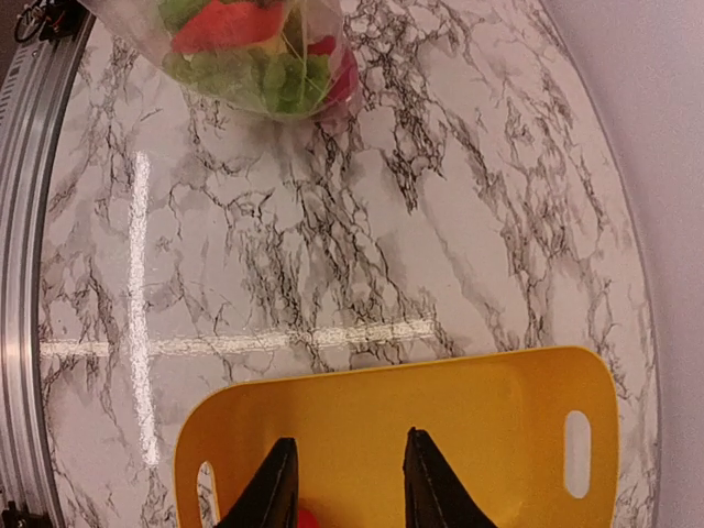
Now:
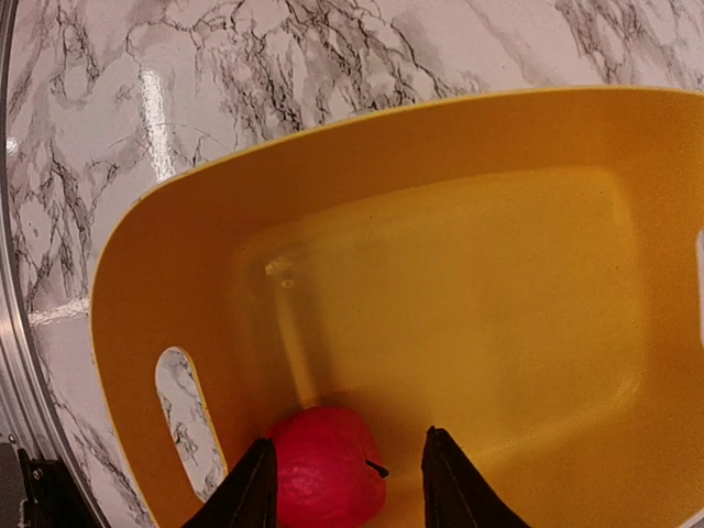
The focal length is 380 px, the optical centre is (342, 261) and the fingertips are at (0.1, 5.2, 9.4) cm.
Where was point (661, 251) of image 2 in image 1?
[544, 423]
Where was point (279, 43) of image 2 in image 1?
[293, 242]
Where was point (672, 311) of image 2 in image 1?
[547, 462]
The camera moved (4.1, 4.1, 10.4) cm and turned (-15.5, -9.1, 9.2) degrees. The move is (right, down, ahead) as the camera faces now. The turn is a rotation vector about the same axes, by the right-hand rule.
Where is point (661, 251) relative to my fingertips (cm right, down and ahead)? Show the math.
Match in image 1: (544, 423)
Lens distortion: too large to triangulate
Estimated depth: about 18.5 cm
Right of the camera: about 20.6 cm
Down from the camera: about -0.6 cm
Offset = (right, down, depth) - fingertips = (20.6, -0.6, 18.5) - (0.1, 5.2, 9.4) = (20.5, -5.8, 9.1) cm
If I closed now, would that point be between the fingertips? no
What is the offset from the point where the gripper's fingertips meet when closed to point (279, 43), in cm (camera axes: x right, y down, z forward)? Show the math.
Match in image 1: (293, 242)
Lens distortion: too large to triangulate
Estimated depth: about 22.4 cm
Right of the camera: about -4.2 cm
Down from the camera: about -14.6 cm
Offset = (right, down, depth) - fingertips = (-4.2, -14.6, 22.4) - (0.1, 5.2, 9.4) = (-4.3, -19.8, 13.0) cm
If I closed now, would that point be between the fingertips? no
